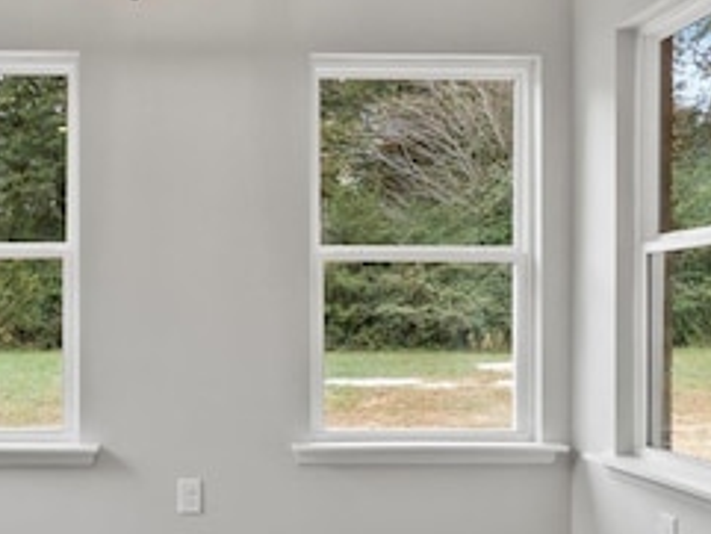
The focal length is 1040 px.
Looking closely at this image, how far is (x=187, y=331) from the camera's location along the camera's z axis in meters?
3.89

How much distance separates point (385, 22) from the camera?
13.4 feet

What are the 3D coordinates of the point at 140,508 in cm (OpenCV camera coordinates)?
(-82, 92, 384)

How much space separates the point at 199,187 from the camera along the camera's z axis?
12.8 feet

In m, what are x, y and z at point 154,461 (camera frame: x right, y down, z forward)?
(-0.76, 0.74, 3.85)

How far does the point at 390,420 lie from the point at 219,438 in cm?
67

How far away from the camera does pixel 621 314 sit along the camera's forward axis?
3851 millimetres

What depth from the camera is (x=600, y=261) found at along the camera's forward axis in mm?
3965

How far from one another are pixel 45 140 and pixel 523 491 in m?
2.27

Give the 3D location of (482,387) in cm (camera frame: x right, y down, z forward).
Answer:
(47, 48, 418)

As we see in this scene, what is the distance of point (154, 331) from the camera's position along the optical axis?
3.86 m

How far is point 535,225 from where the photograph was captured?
4.21 metres

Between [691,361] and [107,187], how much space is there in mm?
2096

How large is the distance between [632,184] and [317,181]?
1.11 m

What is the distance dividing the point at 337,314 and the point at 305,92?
0.85 m

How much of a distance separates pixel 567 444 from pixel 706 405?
0.81m

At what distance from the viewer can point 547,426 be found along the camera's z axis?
4.16 m

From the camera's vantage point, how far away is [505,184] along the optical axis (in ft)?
13.9
